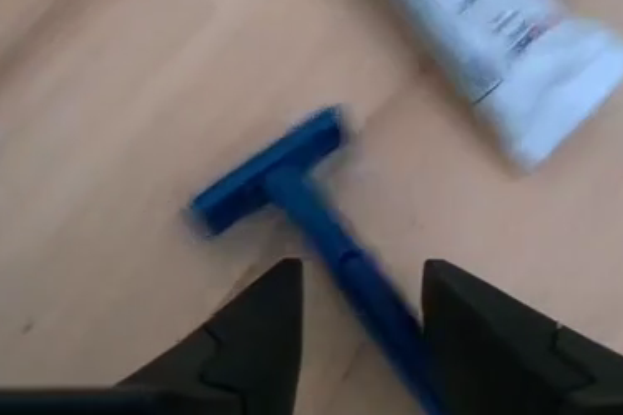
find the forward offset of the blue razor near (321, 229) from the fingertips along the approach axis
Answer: 1.0 cm
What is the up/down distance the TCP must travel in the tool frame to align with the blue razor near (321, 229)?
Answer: 0.8 cm up
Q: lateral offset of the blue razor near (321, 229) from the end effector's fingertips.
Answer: 0.9 cm to the left
